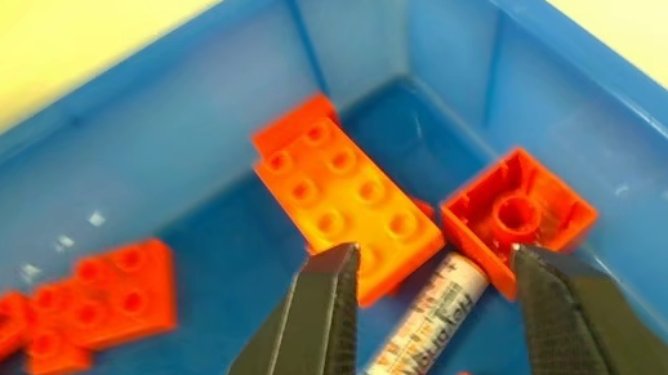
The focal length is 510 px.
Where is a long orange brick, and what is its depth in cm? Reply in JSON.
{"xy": [344, 201], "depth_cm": 16.0}
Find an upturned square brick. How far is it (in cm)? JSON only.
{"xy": [516, 217], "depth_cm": 15.2}
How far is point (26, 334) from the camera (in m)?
0.168
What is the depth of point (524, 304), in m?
0.101
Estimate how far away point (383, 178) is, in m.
0.160
